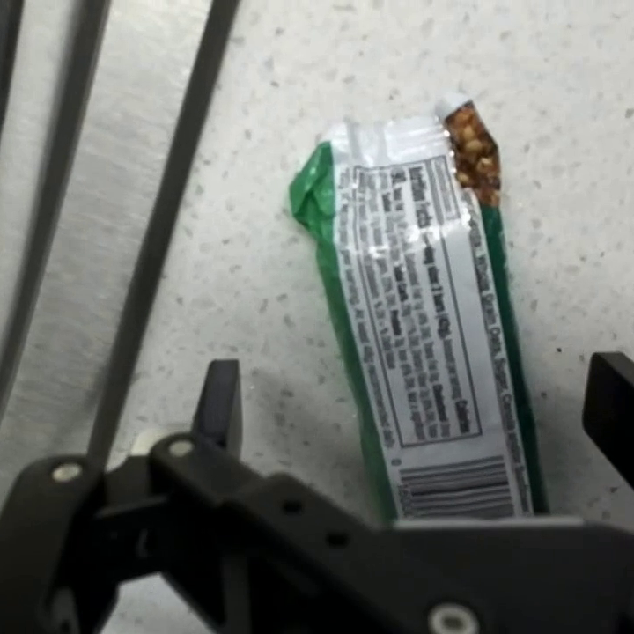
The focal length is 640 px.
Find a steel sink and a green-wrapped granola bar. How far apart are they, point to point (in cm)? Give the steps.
Steel sink: pixel (111, 176), depth: about 16.2 cm
Green-wrapped granola bar: pixel (428, 308), depth: about 14.2 cm
Gap across the image: about 8.3 cm
Depth gap = 16.2 - 14.2 = 2.0 cm
Total distance = sqrt(gap across the image^2 + depth gap^2) = sqrt(8.3^2 + 2.0^2) = 8.5 cm
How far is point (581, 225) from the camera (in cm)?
15.9
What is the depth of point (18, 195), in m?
0.168
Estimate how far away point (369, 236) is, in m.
0.142
